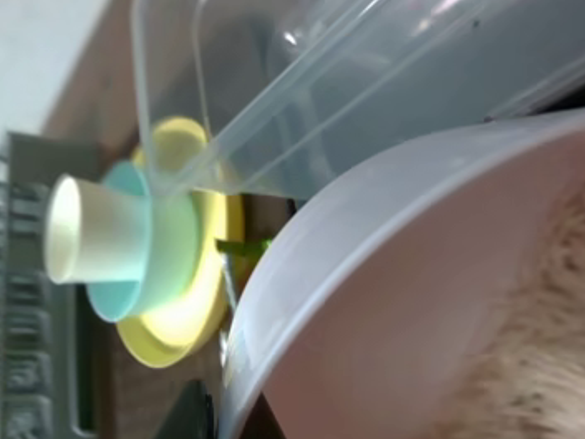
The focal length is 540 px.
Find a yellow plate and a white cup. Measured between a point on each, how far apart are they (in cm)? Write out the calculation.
Yellow plate: pixel (161, 335), depth ≈ 41.7 cm
White cup: pixel (95, 247), depth ≈ 35.3 cm
Difference across the image ≈ 8.0 cm
Depth difference = 41.7 − 35.3 = 6.4 cm
Total distance = √(difference across the image² + depth difference²) = √(8.0² + 6.4²) = 10.2 cm
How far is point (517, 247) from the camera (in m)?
0.129
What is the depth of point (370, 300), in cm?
12.8
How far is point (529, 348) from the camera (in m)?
0.137
